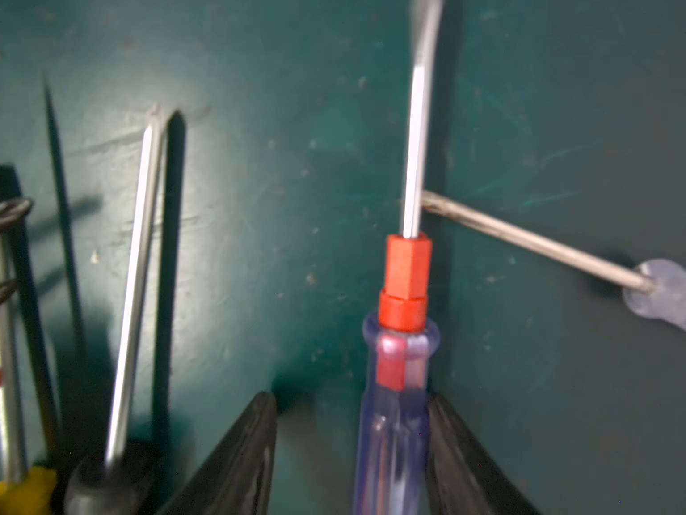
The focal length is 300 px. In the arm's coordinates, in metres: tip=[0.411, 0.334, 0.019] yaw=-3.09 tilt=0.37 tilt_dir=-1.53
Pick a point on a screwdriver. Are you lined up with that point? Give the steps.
Screwdriver: at (401, 337)
Where the gripper would land: (348, 403)
Error right in the image ≈ 0.013 m
Error up in the image ≈ 0.028 m
Image right, in the arm's axes = (cos(yaw), sin(yaw)) = (cos(-3.09), sin(-3.09)) = (-0.999, -0.052)
Image up, in the arm's axes = (-sin(yaw), cos(yaw)) = (0.052, -0.999)
Move = error right × image right + error up × image up = 0.013 × (-0.999, -0.052) + 0.028 × (0.052, -0.999) = (-0.012, -0.029) m
New position = tip + move = (0.411, 0.334) + (-0.012, -0.029) = (0.399, 0.305) m
Length of the move = √((-0.012)² + (-0.029)²) = 0.031 m
Lined up (within 0.02 m)? 0.031 ≥ 0.02, so no
